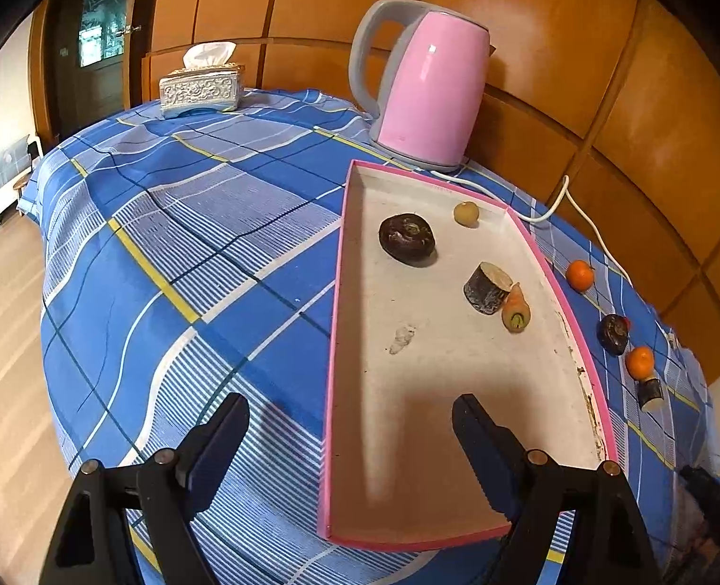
Can you tell how far point [210, 431] is from the camera, in inches? No need to be exact.
It's about 3 inches away.

How far is point [475, 417] from where the picture was taken, in inches? No need to be exact.
About 4 inches.

Distance of point [400, 417] from the lens, in inches? No need to be exact.
Approximately 6 inches.

By how much does the camera's distance to point [185, 143] exceed its distance to point [435, 312], in inches? No need to be exact.
5 inches farther.

Depth to point [161, 150], please. I need it in inches. No need to be exact.
12 inches, roughly.

